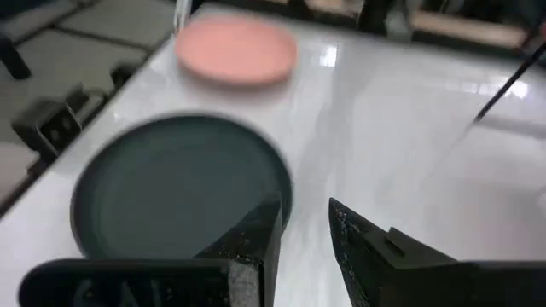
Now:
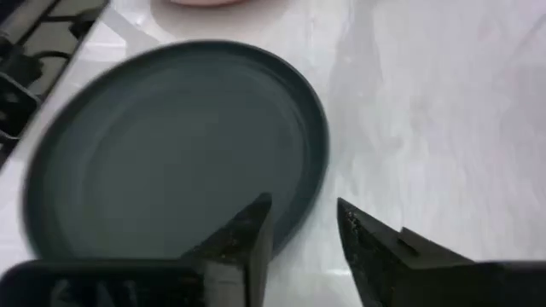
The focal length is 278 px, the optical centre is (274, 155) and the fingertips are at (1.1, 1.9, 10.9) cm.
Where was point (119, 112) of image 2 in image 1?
[145, 156]
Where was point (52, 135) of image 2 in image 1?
[93, 166]
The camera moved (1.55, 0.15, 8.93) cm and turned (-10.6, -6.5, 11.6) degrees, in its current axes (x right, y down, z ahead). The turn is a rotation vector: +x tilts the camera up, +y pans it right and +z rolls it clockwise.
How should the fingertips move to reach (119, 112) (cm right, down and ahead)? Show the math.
In image 1: (145, 156)
Lens distortion: small
Corrected for the turn = (145, 156) rotated by (10.6, 6.5, -11.6) degrees = (178, 128)
Disparity in x = 178 - 119 = 59 px
Pixels from centre = 178 - 274 = -96 px
Depth = (focal length * move right - pixels from centre * move ahead) / disparity = (278 * 1.55 - (-96) * 8.93) / 59 = (430.9 - (-857.28)) / 59 = 1288.18 / 59 = 21.8 cm
Right of the camera = (x - centre x) * depth / focal length = (119 - 274) * 21.8 / 278 = -12.2 cm
Down from the camera = (y - centre y) * depth / focal length = (112 - 155) * 21.8 / 278 = -3.4 cm
From the fingertips = (right, down, depth) - fingertips = (-12.2, -3.4, 21.8) - (1.1, 1.9, 10.9) = (-13.3, -5.3, 10.9) cm
Between the fingers? no
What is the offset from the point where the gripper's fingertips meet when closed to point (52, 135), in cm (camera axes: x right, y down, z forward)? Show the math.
In image 1: (93, 166)
Lens distortion: small
Corrected for the turn = (93, 166) rotated by (10.6, 6.5, -11.6) degrees = (136, 147)
Disparity in x = 136 - 52 = 84 px
Pixels from centre = 136 - 274 = -138 px
Depth = (focal length * move right - pixels from centre * move ahead) / disparity = (278 * 1.55 - (-138) * 8.93) / 84 = (430.9 - (-1232.34)) / 84 = 1663.24 / 84 = 19.8 cm
Right of the camera ~ -16.0 cm
Down from the camera ~ -1.5 cm
From the fingertips = (right, down, depth) - fingertips = (-16.0, -1.5, 19.8) - (1.1, 1.9, 10.9) = (-17.1, -3.4, 8.9) cm
Between the fingers? no
